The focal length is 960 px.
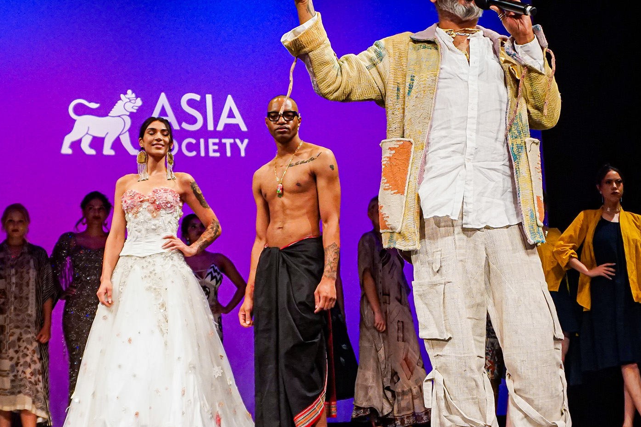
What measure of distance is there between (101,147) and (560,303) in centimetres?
318

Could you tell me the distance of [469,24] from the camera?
3.05m

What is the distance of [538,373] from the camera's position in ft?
8.97

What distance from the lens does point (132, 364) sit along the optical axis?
4219 mm

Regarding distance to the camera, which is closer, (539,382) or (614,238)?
(539,382)

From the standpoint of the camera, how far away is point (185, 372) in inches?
166

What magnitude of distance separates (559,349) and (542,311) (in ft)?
0.39

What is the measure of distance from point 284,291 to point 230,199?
242cm

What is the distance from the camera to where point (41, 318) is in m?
5.89

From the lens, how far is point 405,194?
9.34ft

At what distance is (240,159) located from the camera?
260 inches

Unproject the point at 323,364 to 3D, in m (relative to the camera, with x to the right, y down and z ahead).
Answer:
(0.02, 0.67, 4.27)

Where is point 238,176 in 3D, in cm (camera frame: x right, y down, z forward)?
(-56, -25, 660)

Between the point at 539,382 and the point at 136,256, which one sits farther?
the point at 136,256

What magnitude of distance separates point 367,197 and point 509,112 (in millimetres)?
3809

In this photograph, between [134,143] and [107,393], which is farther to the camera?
[134,143]

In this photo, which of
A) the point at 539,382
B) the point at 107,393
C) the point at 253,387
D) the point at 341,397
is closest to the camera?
the point at 539,382

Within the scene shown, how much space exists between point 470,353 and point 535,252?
14.6 inches

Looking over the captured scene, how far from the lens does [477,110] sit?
2.90 metres

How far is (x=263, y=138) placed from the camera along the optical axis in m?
6.65

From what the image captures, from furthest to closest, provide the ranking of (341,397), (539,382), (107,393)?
(341,397) > (107,393) > (539,382)

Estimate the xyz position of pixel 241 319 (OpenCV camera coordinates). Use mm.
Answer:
(-342, 460, 4182)

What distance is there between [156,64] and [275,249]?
274cm
